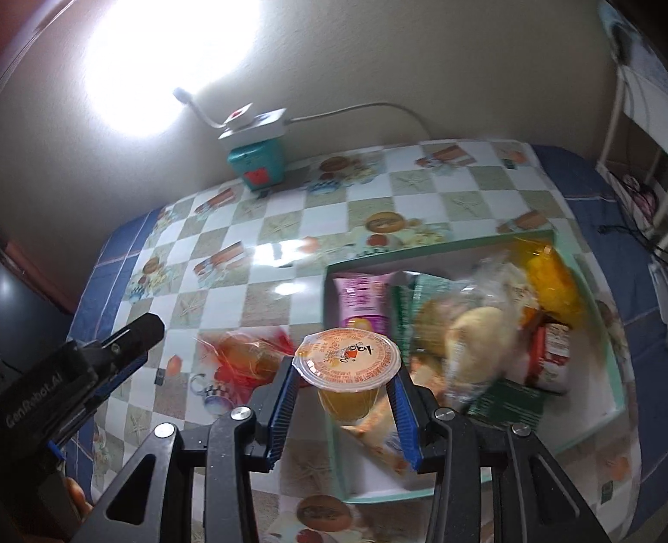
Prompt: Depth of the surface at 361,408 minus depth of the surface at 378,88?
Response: about -10.3 inches

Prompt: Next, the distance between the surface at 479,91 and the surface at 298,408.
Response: about 21.7 inches

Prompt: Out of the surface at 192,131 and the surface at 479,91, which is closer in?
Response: the surface at 479,91

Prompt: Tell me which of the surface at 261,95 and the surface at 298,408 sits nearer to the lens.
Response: the surface at 298,408

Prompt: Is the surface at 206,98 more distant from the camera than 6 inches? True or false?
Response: true

